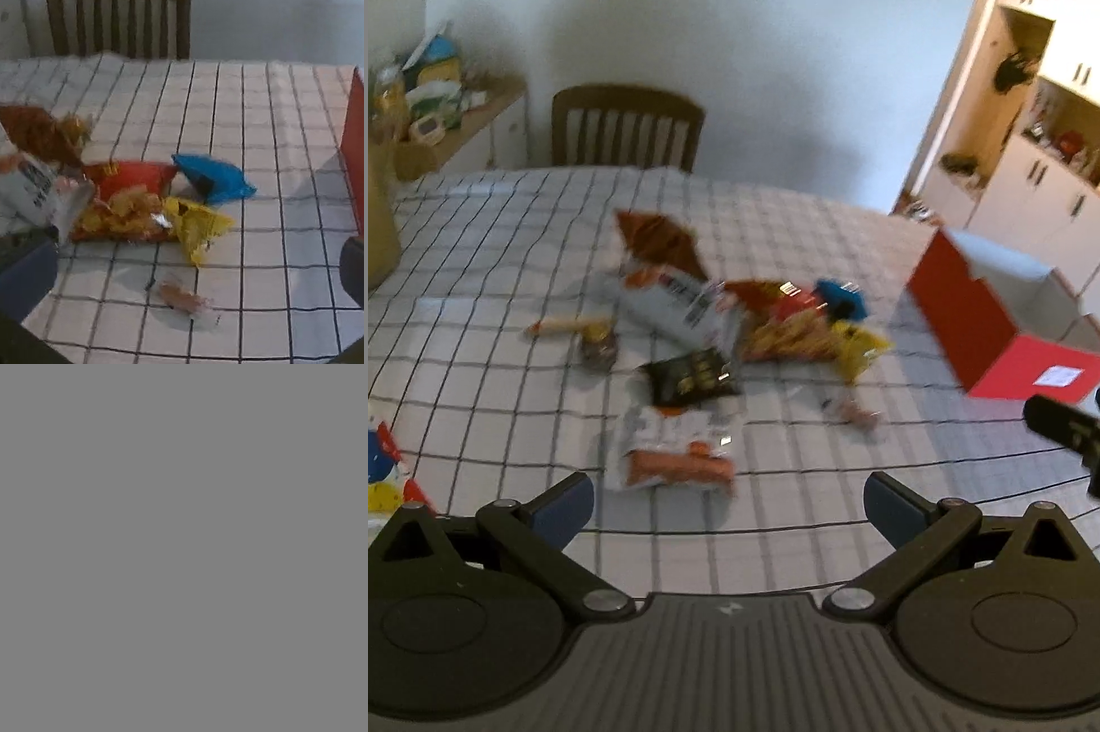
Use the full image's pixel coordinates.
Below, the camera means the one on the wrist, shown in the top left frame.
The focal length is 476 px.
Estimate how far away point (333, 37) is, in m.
1.39
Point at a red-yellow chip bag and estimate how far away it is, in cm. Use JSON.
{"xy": [129, 200], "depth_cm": 41.5}
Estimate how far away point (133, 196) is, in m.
0.42
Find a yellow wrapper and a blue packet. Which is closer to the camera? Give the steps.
Yellow wrapper: pixel (202, 226), depth ≈ 39.9 cm
Blue packet: pixel (212, 178), depth ≈ 43.9 cm
Compare the depths: 39.9 < 43.9
Closer to the camera: yellow wrapper
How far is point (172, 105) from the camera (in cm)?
65.1
